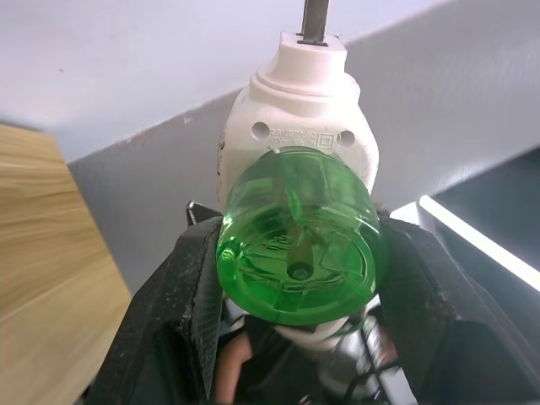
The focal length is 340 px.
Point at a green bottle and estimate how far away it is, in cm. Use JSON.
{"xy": [300, 248], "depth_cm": 7.7}
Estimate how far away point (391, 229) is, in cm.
8.0
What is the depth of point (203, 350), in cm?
6.7
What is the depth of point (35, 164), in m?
0.401
